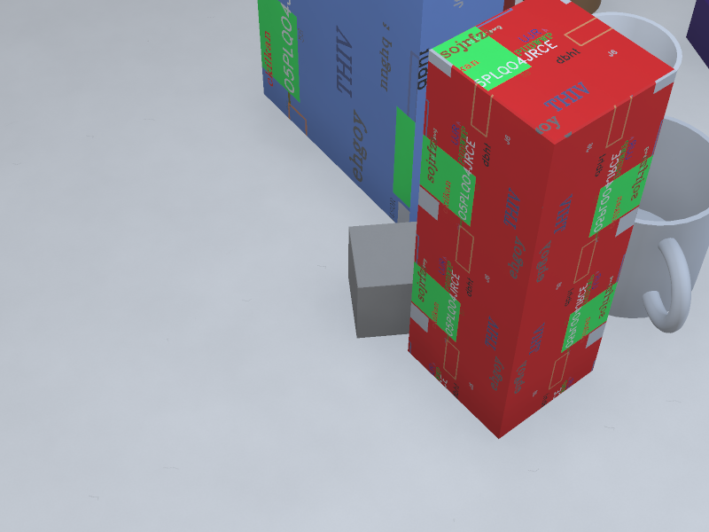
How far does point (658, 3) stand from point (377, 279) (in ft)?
1.246

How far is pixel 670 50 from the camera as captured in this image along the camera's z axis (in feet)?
2.270

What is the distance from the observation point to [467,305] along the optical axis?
1.834 feet

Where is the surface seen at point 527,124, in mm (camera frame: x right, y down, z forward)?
(68, -56, 450)

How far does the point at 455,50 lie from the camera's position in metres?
0.478

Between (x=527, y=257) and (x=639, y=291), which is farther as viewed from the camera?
(x=639, y=291)

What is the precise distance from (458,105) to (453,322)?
13.7cm

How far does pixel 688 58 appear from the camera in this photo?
0.812 meters

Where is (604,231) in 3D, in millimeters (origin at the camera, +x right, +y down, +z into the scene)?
(115, -16, 525)

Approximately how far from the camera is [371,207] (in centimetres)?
71.3

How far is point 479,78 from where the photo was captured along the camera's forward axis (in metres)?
0.466

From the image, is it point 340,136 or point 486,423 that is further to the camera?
point 340,136

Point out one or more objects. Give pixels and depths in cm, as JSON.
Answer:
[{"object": "box", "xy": [528, 201], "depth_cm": 47.5}]

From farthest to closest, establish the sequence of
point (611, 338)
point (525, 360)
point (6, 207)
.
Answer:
point (6, 207), point (611, 338), point (525, 360)

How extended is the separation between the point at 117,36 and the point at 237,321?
0.919 ft

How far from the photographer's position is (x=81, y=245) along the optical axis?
2.266ft

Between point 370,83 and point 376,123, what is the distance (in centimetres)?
2.7

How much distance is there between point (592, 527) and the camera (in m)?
0.570
